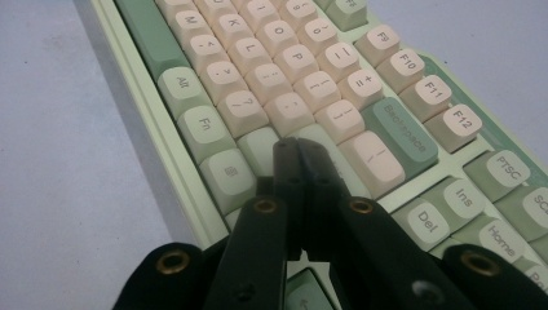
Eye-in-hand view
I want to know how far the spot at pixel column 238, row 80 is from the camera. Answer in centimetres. 12.6 cm or so.
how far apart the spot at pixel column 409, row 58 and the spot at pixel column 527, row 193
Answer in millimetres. That's roughly 77 mm.
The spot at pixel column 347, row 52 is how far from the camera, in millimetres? I'd say 138 mm.
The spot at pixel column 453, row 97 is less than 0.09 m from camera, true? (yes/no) No
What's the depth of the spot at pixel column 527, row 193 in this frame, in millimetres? Looks like 113 mm.
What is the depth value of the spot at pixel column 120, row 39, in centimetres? I'd estimate 13.6 cm.
